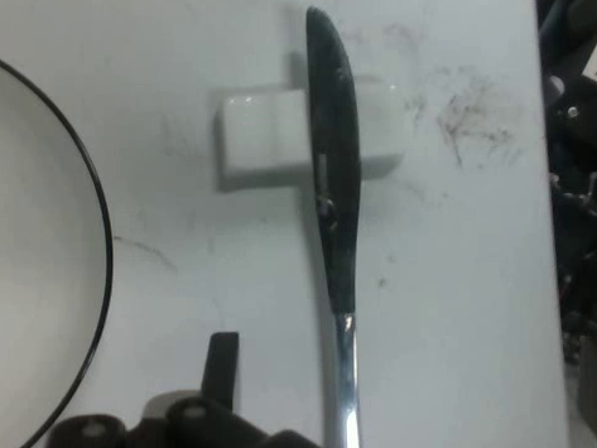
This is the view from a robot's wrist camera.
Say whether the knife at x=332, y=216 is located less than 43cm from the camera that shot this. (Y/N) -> Y
